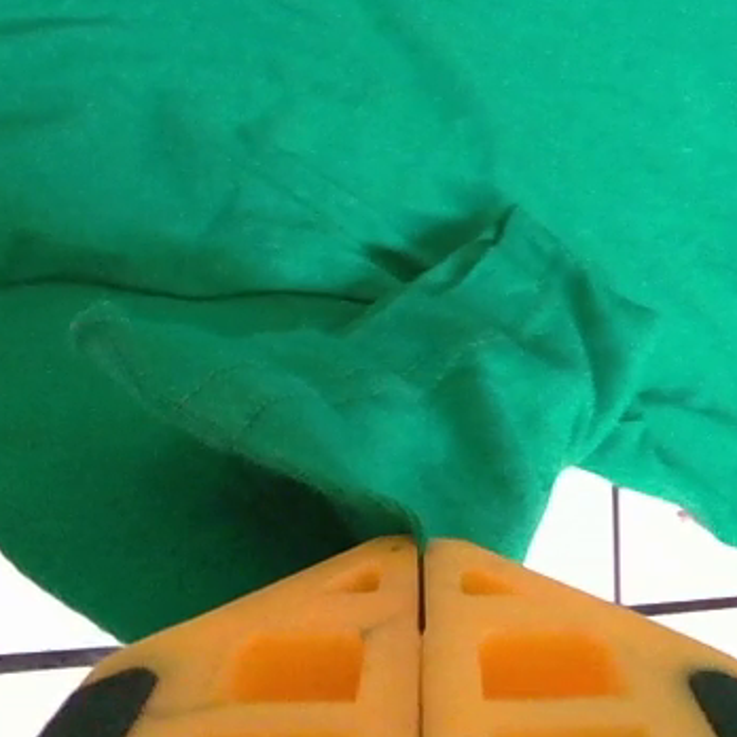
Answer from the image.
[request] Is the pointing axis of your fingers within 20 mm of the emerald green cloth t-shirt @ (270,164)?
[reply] No.
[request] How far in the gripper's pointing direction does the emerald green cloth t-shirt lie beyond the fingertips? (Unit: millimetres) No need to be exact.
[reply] 133 mm.
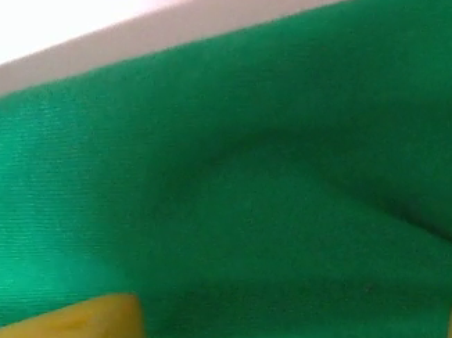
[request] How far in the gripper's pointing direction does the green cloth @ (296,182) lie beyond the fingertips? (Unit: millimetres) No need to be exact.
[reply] 12 mm.
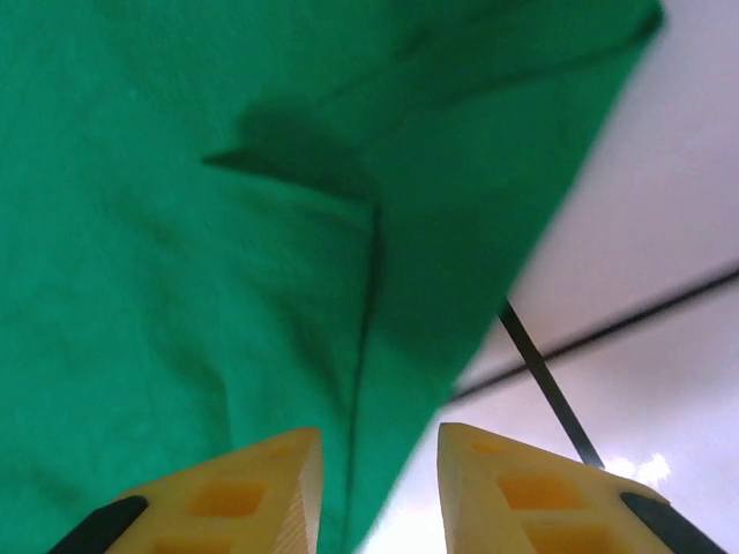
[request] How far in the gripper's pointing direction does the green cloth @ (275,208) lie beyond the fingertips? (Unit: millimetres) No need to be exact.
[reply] 52 mm.
